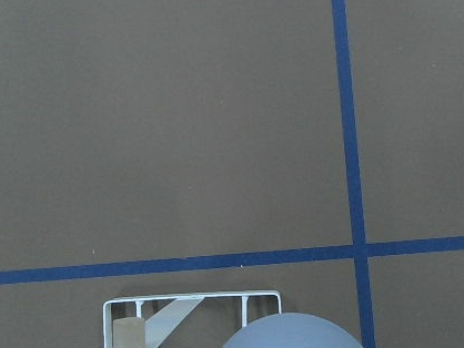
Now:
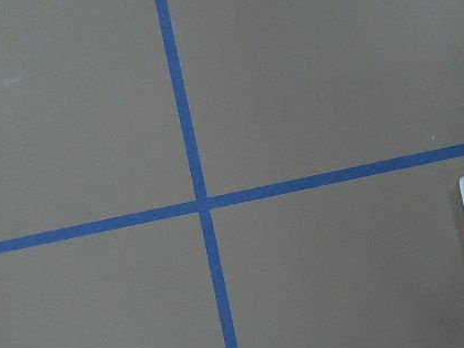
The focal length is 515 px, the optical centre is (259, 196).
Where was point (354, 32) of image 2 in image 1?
[33, 124]
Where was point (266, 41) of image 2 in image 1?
out of view
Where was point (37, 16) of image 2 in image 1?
out of view
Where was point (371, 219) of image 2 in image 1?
[16, 330]
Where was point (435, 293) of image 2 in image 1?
out of view
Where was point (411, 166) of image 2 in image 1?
[66, 278]
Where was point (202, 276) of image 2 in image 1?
out of view
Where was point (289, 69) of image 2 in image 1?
out of view
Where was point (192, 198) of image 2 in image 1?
out of view
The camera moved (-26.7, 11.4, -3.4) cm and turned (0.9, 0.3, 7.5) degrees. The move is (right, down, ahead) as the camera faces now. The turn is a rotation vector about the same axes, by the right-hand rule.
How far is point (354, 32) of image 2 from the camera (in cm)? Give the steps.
Same point in image 1: (33, 124)
Lens distortion: small
Without the rotation = (33, 124) rotated by (-0.9, -0.3, -7.5) degrees = (23, 162)
Shift in x = 23 − 354 = -331 px
Pixels from centre = 23 − 259 = -236 px
Depth = (focal length × move right − pixels from centre × move ahead) ÷ shift = (515 × (-26.7) − (-236) × (-3.4)) ÷ (-331) = (-13750.5 − 802.4) ÷ (-331) = -14552.9 ÷ (-331) = 44.0 cm
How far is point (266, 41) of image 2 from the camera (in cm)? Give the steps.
Same point in image 1: out of view, so can't triangulate
Depth ≈ 44.3 cm
